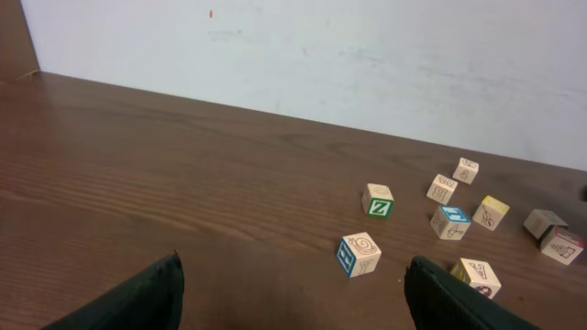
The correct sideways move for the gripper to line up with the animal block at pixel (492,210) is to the right.
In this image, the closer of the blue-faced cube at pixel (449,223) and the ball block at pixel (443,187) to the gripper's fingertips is the blue-faced cube.
